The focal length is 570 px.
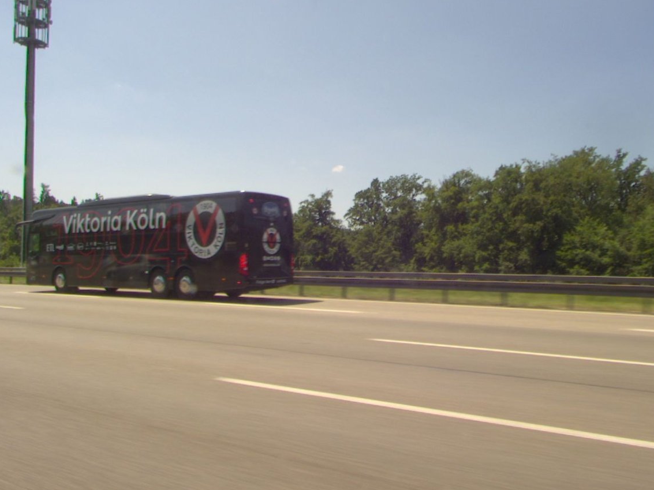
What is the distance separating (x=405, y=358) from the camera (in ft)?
27.4

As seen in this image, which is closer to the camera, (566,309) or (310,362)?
(310,362)

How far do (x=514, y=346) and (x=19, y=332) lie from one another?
982 centimetres

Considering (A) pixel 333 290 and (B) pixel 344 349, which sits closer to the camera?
(B) pixel 344 349

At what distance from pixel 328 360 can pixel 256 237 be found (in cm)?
997

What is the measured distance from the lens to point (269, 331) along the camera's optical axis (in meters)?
11.5

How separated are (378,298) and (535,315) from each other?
23.6 ft

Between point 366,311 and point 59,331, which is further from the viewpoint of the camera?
point 366,311

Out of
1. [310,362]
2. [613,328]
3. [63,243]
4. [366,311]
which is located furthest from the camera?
[63,243]

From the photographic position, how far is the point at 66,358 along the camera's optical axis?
893 cm

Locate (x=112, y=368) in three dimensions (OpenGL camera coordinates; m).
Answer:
(-2.92, -1.63, -7.97)

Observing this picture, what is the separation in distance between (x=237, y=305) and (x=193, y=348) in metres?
8.31

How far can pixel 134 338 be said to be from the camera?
433 inches

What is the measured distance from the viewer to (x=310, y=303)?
1820 centimetres

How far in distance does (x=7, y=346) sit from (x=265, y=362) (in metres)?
5.05

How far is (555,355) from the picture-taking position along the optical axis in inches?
329

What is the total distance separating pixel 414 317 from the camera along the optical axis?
13.8m

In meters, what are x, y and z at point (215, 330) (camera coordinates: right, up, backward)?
(-2.27, -1.69, -11.79)

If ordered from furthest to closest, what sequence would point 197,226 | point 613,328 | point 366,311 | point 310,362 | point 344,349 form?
point 197,226
point 366,311
point 613,328
point 344,349
point 310,362

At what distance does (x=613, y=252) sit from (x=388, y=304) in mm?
65453

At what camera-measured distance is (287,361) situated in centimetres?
819

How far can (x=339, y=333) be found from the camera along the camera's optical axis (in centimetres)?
1113

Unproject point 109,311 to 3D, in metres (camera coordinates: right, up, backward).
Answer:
(-6.05, -1.79, -16.32)
